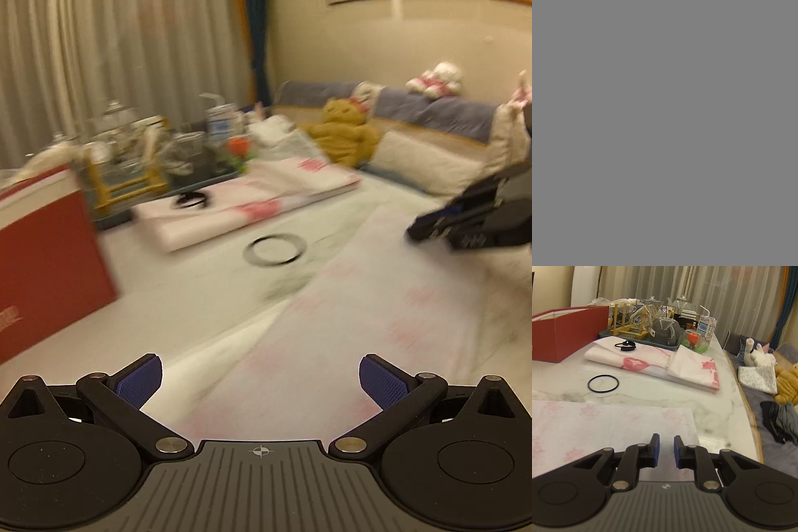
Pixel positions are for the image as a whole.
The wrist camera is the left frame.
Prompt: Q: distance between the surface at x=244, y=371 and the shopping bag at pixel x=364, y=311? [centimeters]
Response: 9.9 centimeters

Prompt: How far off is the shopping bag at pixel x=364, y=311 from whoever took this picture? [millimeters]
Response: 219 millimeters

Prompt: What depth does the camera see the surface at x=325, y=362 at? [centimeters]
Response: 18.4 centimeters

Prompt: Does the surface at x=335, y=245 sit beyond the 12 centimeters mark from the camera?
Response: yes

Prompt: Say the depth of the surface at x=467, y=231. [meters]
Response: 0.195 meters

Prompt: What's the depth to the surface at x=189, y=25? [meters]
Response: 1.655 meters

